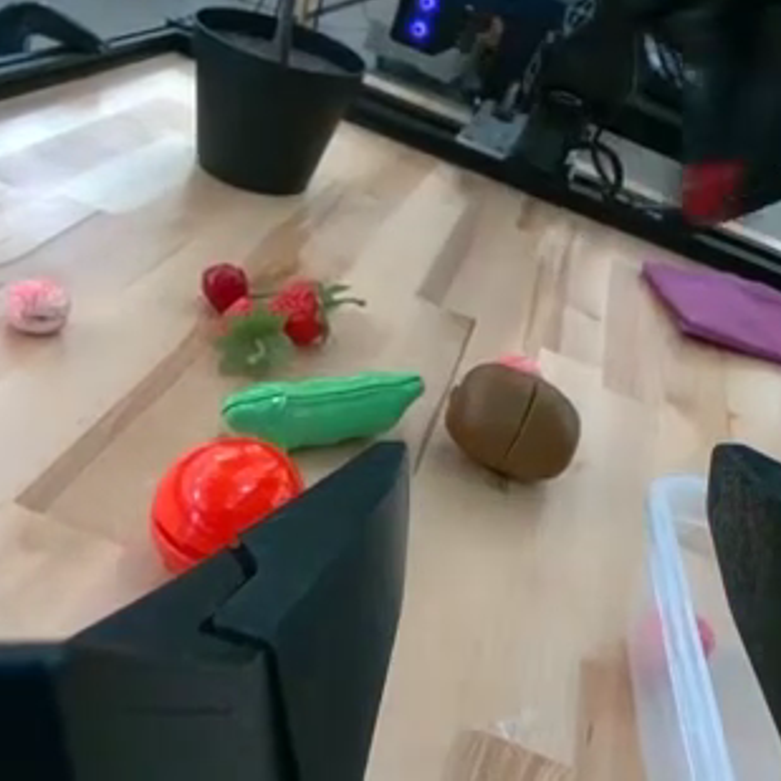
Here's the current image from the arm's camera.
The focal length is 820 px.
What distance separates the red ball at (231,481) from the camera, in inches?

approximately 11.2 in

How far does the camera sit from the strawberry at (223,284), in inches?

approximately 17.0 in

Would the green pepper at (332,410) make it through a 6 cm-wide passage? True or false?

true

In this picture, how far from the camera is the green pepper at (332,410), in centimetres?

approximately 36.7 cm

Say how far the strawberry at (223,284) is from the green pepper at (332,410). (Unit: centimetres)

approximately 11.4 cm

